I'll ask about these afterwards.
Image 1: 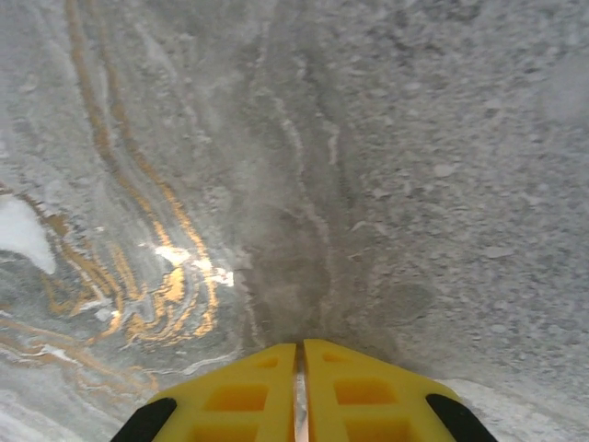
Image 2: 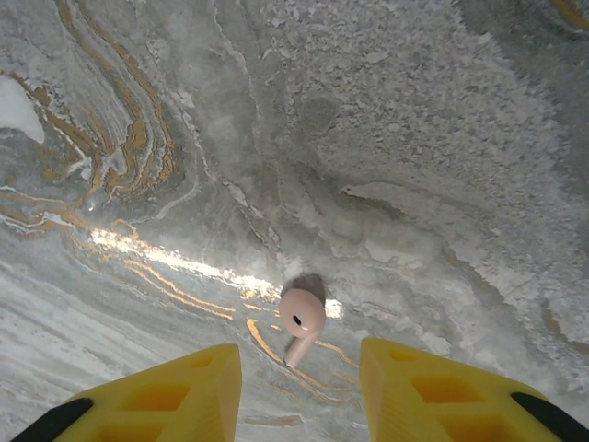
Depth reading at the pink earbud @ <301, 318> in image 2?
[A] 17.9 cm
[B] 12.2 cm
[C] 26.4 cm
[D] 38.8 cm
[B] 12.2 cm
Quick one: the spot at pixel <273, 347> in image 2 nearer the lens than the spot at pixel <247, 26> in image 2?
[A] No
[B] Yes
[A] No
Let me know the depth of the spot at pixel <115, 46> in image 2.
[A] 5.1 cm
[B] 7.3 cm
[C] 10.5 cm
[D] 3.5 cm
[C] 10.5 cm
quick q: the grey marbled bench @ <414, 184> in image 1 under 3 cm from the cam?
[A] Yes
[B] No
[B] No
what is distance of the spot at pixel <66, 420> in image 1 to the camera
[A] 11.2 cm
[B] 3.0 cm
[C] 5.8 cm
[A] 11.2 cm
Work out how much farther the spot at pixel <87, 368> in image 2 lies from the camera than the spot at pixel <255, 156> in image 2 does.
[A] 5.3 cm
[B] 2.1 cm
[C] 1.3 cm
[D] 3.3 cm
[D] 3.3 cm
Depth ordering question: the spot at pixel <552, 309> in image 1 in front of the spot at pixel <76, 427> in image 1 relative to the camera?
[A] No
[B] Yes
[B] Yes
